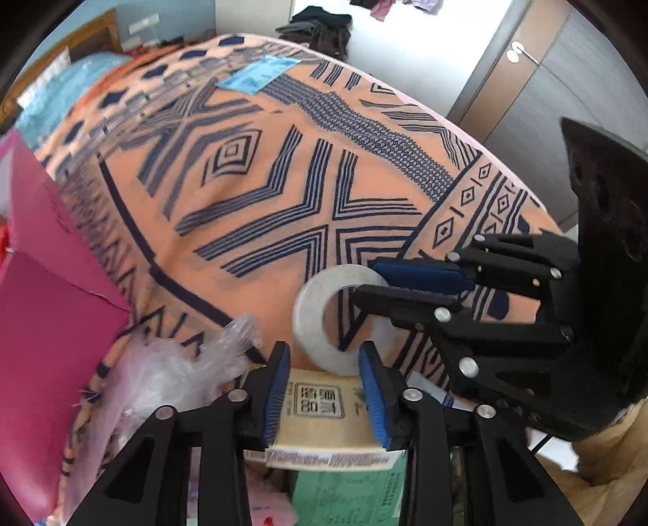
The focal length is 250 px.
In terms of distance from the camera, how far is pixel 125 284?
13.1cm

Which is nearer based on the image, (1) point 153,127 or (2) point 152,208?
(2) point 152,208

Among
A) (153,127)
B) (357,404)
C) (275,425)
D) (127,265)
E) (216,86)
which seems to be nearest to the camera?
(275,425)

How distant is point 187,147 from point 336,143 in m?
0.134

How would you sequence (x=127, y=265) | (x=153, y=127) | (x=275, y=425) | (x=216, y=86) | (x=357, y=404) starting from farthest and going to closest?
(x=216, y=86) > (x=153, y=127) > (x=127, y=265) > (x=357, y=404) > (x=275, y=425)

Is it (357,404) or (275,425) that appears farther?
(357,404)

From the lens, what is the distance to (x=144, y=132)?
0.169 meters

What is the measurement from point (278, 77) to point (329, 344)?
314mm

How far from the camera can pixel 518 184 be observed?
0.242m

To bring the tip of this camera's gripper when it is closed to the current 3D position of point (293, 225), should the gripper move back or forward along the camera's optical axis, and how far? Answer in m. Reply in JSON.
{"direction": "forward", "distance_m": 0.036}

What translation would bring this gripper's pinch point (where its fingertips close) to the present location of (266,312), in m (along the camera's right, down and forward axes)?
(-0.035, -0.019, 0.016)

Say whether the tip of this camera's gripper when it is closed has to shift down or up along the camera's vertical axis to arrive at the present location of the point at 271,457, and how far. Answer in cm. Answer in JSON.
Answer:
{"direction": "down", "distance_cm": 3.4}

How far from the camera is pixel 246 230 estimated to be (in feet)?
0.521

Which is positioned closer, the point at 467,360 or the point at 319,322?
the point at 467,360

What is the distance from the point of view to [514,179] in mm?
244

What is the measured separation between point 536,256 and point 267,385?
0.497 feet

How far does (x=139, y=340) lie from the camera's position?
115 mm

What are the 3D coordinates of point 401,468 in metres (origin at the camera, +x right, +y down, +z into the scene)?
(0.041, 0.099, 0.104)

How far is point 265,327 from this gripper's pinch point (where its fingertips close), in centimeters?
3.9

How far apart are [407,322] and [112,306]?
153 millimetres

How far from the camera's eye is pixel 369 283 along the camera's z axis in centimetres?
13.4

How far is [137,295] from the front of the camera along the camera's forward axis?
12.1 centimetres

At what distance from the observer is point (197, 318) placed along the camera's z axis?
0.448 feet

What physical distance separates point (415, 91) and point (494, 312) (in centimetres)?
136.0

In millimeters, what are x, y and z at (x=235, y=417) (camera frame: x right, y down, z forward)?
(-28, 41, 67)

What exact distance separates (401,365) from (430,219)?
0.398 feet

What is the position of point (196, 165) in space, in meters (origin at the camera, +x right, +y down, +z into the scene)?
(-0.103, -0.095, 0.162)
